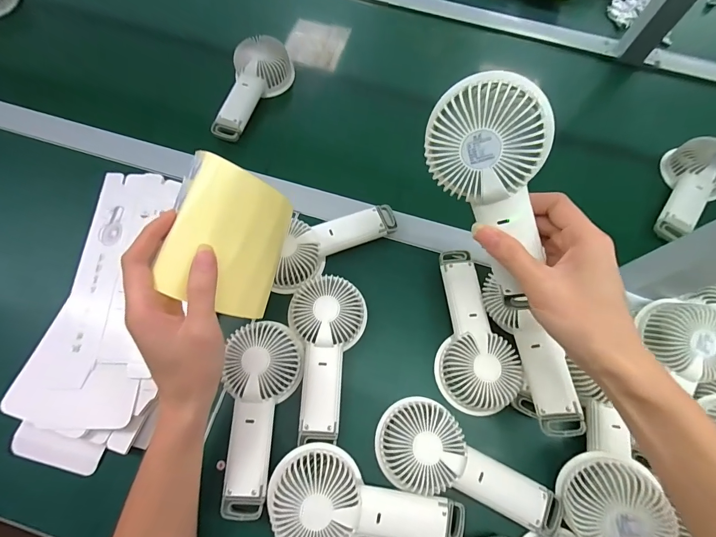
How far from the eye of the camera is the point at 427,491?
13.24 inches

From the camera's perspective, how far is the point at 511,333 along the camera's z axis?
384 mm

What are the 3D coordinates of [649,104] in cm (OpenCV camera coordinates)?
(49.1, -27.6, 59.6)

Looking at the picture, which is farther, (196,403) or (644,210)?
(644,210)

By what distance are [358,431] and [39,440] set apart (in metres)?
0.34

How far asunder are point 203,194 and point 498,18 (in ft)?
2.11

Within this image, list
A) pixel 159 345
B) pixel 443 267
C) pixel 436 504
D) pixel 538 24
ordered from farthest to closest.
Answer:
pixel 538 24
pixel 443 267
pixel 436 504
pixel 159 345

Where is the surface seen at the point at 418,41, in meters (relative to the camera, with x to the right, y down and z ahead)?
(0.153, -0.575, 0.897)

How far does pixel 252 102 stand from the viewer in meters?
0.51

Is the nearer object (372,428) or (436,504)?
(436,504)

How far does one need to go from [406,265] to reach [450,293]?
6.3 cm

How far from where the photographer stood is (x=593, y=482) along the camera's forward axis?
33.0cm

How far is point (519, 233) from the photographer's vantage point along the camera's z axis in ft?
0.89

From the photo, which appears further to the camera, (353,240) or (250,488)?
(353,240)

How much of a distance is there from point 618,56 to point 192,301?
75.2 cm

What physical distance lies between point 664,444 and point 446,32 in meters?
0.94

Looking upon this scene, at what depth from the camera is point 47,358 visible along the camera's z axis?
1.209 feet

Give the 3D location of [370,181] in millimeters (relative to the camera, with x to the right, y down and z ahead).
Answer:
(18, -122, 497)

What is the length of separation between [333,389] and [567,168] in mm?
584

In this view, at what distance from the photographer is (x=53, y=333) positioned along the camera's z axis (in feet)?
1.22

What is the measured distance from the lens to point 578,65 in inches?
25.73

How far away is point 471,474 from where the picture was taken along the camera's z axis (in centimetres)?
34.0

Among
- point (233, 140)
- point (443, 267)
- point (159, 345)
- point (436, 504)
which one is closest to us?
point (159, 345)
